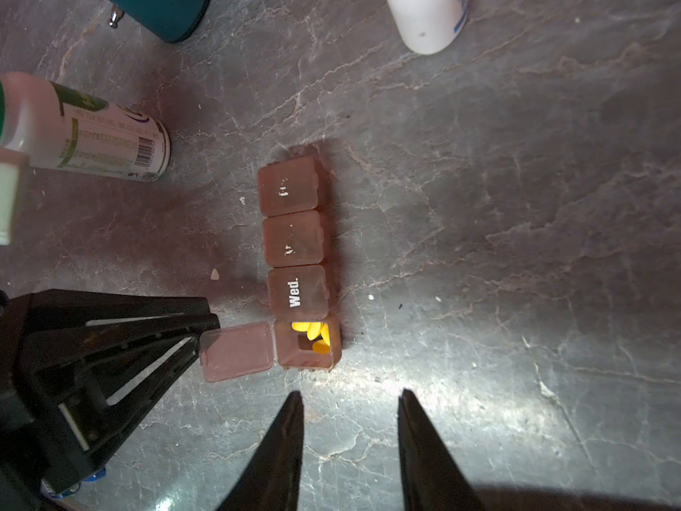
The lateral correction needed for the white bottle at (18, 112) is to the left.
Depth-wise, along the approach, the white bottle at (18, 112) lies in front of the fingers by 11.5 cm.
